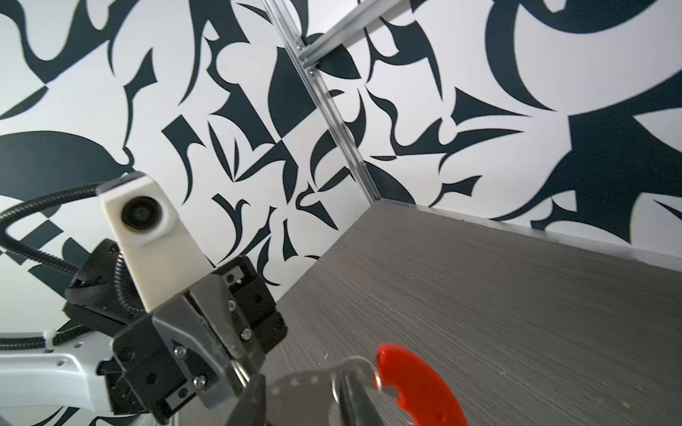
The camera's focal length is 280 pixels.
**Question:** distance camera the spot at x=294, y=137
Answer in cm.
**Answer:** About 73.1 centimetres from the camera.

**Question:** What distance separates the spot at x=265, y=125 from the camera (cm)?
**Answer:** I'd estimate 68.4 centimetres.

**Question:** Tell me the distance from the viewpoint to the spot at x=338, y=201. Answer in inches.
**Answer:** 32.9 inches, roughly.

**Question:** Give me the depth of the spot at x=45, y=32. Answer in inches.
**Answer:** Its depth is about 17.3 inches.

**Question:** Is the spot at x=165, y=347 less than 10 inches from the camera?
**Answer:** yes

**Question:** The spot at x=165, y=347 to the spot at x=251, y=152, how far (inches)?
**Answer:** I get 22.8 inches.

